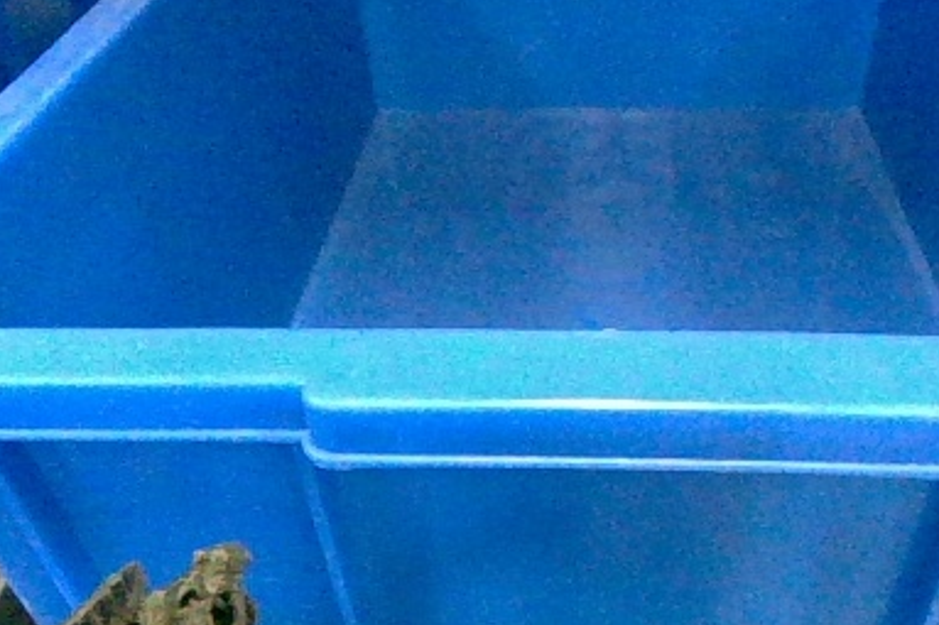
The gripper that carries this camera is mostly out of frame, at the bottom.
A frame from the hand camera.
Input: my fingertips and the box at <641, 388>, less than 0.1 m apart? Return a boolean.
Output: True
